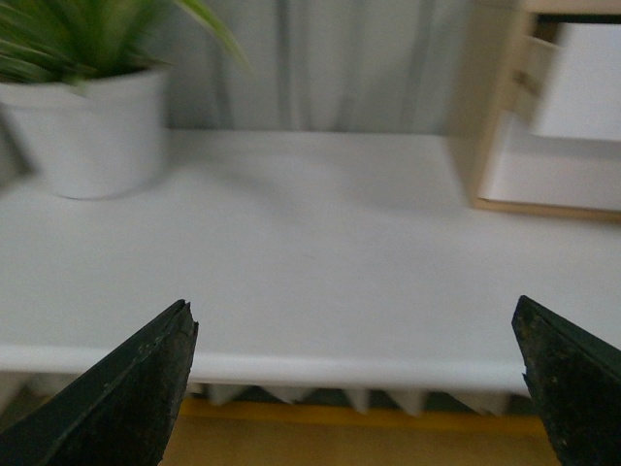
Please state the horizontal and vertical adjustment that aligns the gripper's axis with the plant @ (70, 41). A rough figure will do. left: 24 cm, then up: 5 cm
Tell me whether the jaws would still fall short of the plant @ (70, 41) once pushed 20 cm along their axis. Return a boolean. true
